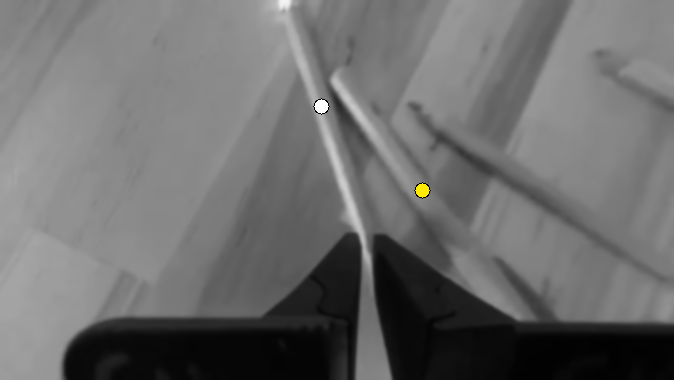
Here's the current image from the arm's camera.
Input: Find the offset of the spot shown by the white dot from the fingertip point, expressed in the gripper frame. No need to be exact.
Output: 2 cm to the left, 4 cm up and 2 cm forward from the fingertips.
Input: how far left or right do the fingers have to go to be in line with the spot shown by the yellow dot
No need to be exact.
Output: Looks like 2 cm to the right.
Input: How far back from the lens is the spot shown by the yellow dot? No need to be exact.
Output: Approximately 12 cm.
